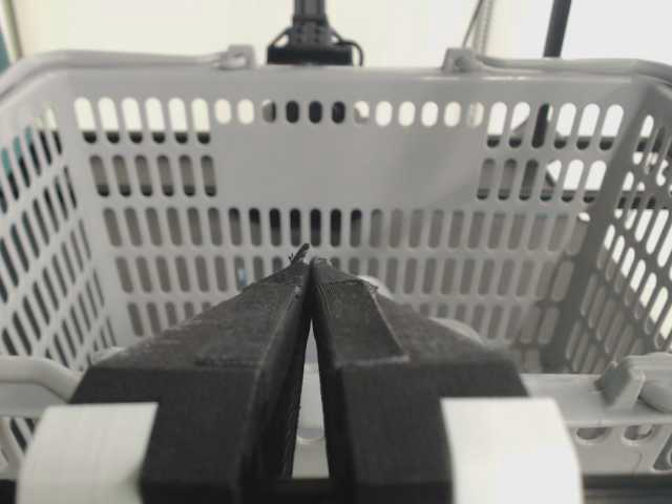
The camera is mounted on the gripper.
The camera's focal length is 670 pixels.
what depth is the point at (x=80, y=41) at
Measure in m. From the lens, the point at (x=80, y=41) is about 1.144 m away.
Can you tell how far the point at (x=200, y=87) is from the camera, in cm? The z-distance from the camera to the point at (x=200, y=87) is 41.7 cm.
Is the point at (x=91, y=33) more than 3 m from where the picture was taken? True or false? False
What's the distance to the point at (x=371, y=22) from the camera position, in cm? The camera sees the point at (x=371, y=22) at a depth of 111.1 cm.
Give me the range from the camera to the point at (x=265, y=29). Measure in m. The z-distance from the camera to the point at (x=265, y=29) is 1.118 m.
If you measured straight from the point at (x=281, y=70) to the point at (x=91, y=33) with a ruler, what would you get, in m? A string stretched from the point at (x=281, y=70) to the point at (x=91, y=33) would measure 0.851 m.
